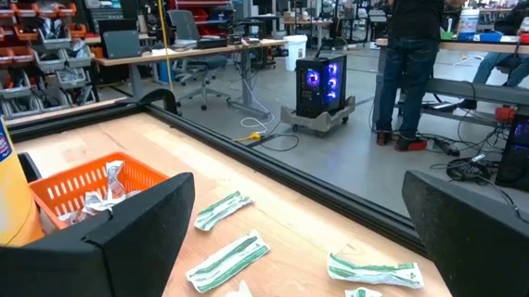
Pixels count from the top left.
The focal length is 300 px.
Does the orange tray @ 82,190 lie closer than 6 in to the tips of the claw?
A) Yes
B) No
B
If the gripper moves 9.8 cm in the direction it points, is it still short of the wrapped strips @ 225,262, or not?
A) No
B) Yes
B
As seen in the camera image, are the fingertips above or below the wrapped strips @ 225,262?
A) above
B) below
A
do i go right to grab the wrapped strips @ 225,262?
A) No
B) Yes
A
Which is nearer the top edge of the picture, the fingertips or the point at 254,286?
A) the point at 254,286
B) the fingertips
B
